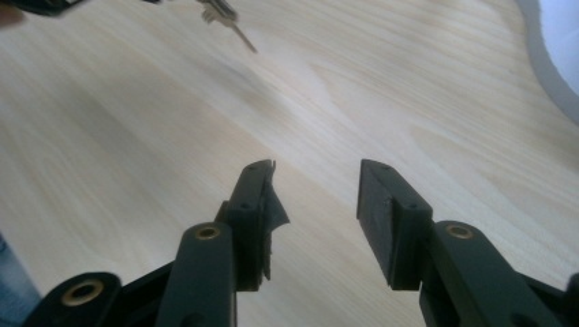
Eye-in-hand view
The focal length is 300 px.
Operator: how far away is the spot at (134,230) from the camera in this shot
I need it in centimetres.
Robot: about 22.3 cm
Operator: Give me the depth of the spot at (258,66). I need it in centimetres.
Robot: about 23.0 cm
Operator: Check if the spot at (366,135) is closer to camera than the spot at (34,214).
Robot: yes
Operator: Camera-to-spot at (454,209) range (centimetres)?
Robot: about 17.5 cm
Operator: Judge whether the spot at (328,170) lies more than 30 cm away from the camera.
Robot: no
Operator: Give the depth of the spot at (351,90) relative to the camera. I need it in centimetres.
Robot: about 20.7 cm
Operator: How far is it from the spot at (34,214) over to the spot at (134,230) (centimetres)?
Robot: about 10.2 cm
